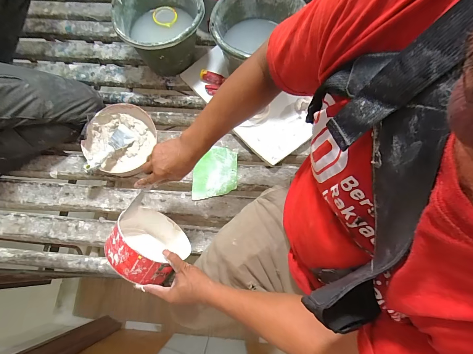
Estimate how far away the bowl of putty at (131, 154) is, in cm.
72.1
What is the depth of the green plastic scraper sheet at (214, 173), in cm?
71.6
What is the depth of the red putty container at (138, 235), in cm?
58.3
